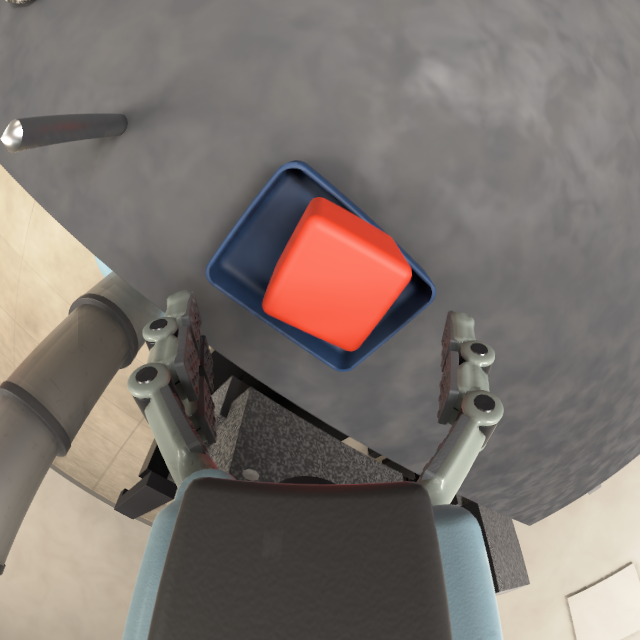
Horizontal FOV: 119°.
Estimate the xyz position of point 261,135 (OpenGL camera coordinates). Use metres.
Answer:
(-0.034, 0.108, -0.156)

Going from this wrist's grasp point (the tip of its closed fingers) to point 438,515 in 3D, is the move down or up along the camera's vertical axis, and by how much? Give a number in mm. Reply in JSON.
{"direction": "down", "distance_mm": 33}

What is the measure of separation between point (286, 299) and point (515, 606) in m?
2.351

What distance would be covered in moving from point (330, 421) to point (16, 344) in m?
2.145

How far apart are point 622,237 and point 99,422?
2326 mm

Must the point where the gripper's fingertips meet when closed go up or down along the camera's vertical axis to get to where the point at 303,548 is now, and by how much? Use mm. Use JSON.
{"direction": "down", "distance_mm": 21}

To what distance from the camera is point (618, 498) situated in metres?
0.996

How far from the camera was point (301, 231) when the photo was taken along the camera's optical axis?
0.114m

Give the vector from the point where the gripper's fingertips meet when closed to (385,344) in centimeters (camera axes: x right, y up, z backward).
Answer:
(4.9, -1.5, -8.9)

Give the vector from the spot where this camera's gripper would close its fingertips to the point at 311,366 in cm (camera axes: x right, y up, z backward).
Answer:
(-0.8, -3.4, -10.2)

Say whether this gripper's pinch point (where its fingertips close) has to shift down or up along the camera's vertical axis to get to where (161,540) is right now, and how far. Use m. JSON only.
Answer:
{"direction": "down", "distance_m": 0.037}

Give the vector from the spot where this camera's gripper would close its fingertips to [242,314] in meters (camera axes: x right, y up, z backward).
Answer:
(-0.059, 0.008, -0.077)

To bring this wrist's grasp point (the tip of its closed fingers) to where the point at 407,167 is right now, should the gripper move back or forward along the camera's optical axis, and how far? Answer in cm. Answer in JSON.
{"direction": "forward", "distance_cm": 1.9}

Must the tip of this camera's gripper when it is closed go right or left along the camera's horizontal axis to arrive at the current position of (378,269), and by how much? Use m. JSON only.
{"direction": "right", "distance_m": 0.022}

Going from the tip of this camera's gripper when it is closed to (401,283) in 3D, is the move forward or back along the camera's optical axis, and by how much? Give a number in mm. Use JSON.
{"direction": "back", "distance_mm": 23}

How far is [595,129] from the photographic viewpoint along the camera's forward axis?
13.0 cm

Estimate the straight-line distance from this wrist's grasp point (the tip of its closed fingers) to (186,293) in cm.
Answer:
6.6

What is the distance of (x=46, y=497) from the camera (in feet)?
6.582

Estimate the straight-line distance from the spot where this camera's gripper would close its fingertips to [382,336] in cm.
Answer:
7.0

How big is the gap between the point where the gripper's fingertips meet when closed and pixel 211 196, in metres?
0.112
